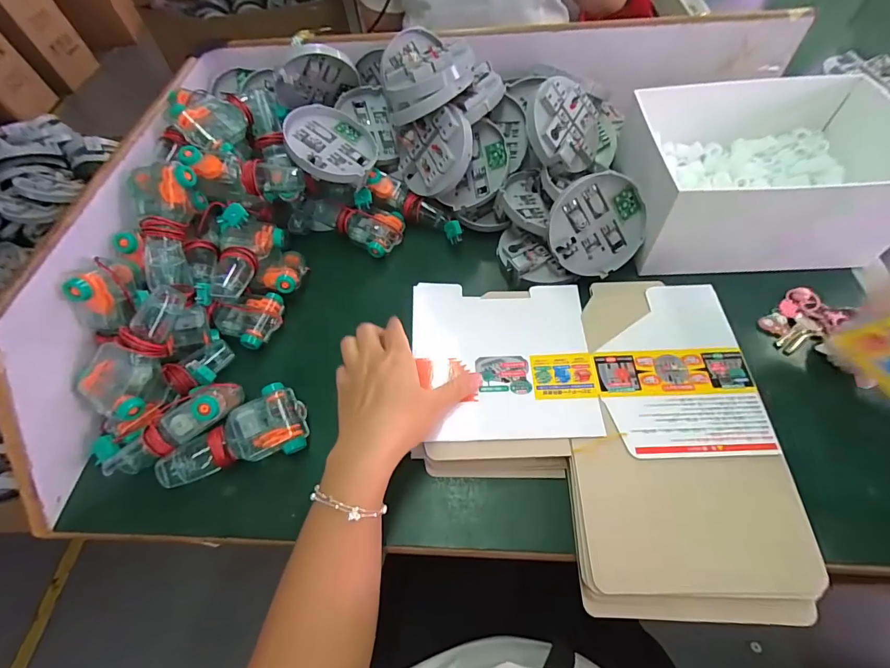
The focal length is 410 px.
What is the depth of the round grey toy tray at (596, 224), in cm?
44.1
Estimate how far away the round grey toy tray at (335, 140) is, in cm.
48.4
